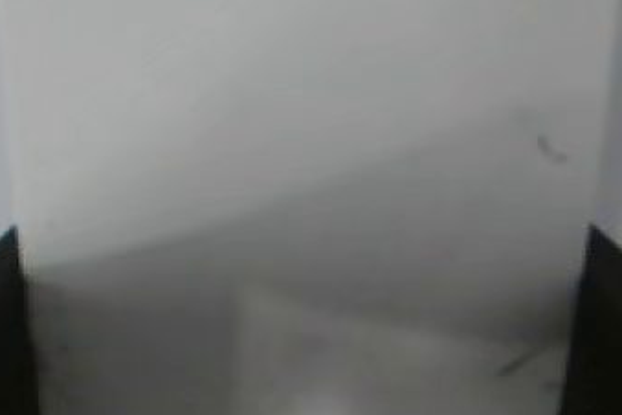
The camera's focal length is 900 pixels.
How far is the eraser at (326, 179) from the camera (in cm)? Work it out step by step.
Actual size ≈ 6.0 cm
Edge pixels: (11, 179), (595, 179)
Size in the image = 595 − 11 = 584 px
Depth = focal length × actual size / size in the image = 900 × 6.0 / 584 = 9.2 cm
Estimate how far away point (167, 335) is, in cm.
9.9
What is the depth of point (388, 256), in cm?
9.5
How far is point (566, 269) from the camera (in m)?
0.096
